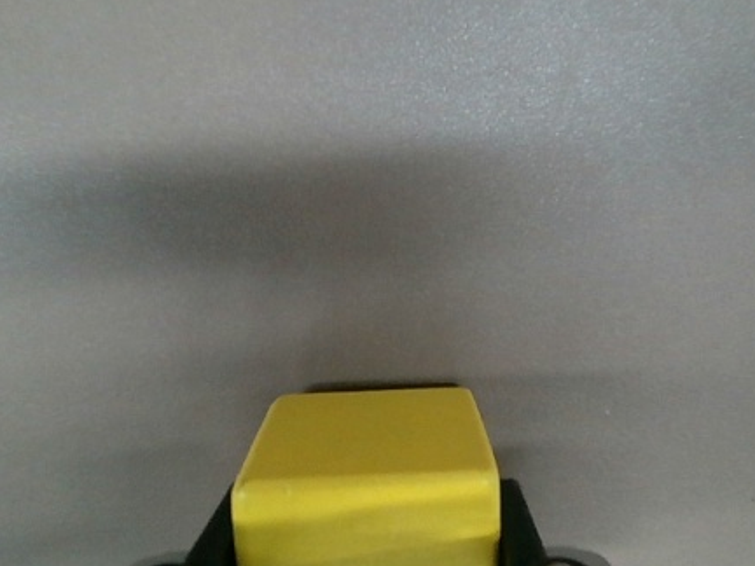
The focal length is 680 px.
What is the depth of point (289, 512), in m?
0.125
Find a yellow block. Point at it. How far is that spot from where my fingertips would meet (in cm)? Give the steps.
Where the fingertips would meet: pixel (375, 512), depth ~ 16.4 cm
Yellow block: pixel (367, 524), depth ~ 12.6 cm
Ahead = object depth - fingertip depth = 12.6 - 16.4 = -3.8 cm
Right of the fingertips ~ 0.1 cm
Down from the fingertips ~ -1.2 cm
Total distance = sqrt(ahead**2 + right**2 + down**2) = sqrt((-3.8)**2 + 0.1**2 + (-1.2)**2) = 4.0 cm
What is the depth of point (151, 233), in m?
0.162
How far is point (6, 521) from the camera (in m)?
0.175
